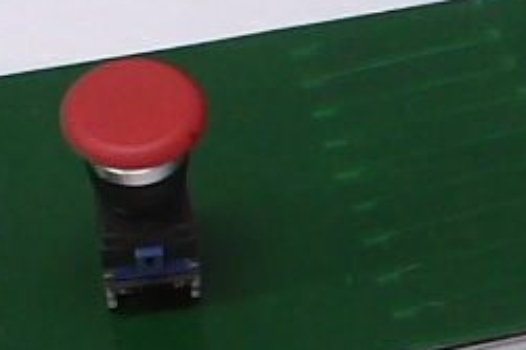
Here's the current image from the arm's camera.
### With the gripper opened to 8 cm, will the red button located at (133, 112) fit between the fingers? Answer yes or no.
Yes.

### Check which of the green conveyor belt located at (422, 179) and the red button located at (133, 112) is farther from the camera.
The green conveyor belt.

